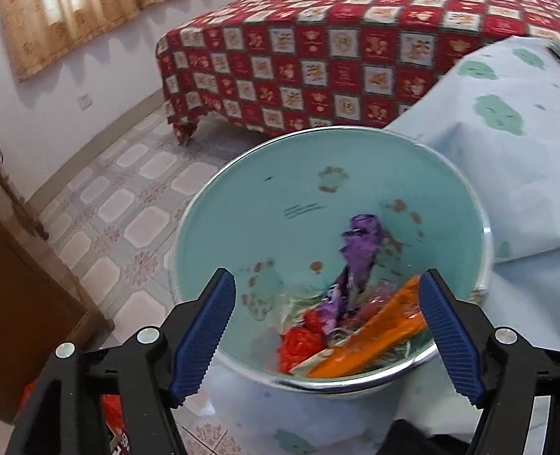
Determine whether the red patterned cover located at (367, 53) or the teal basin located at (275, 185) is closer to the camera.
the teal basin
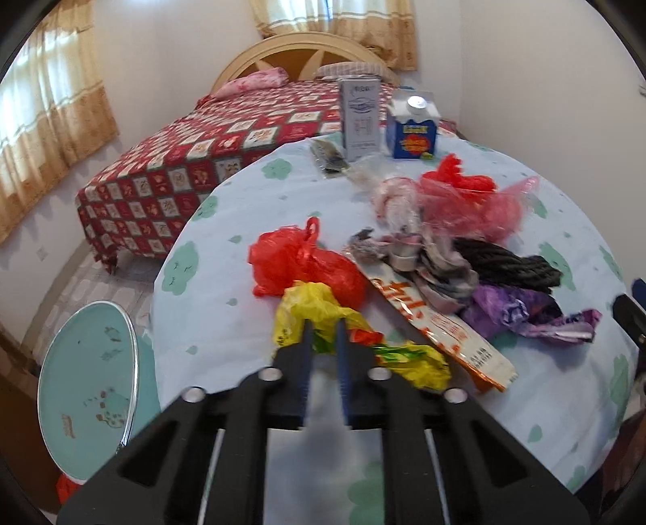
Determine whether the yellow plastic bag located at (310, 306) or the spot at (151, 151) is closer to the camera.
the yellow plastic bag located at (310, 306)
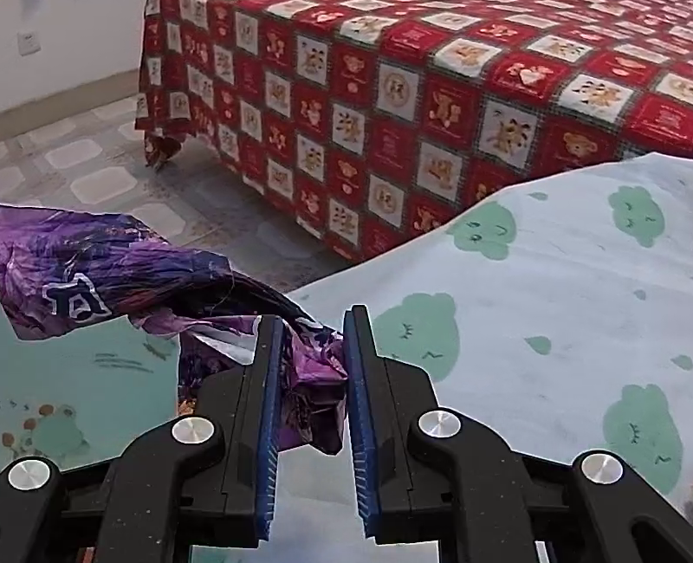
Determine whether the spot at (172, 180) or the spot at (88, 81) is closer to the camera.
the spot at (172, 180)
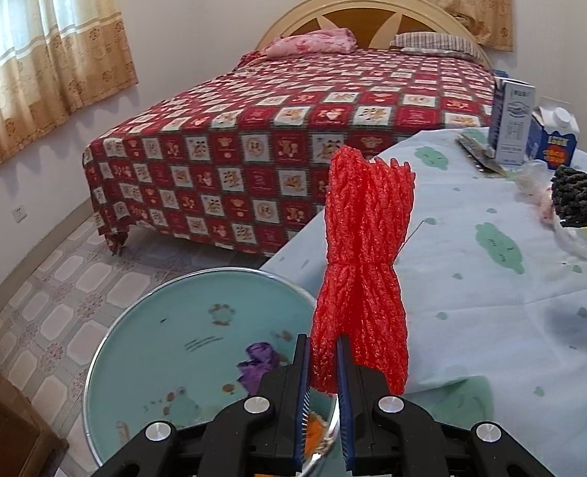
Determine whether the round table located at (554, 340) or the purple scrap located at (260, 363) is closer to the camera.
the round table
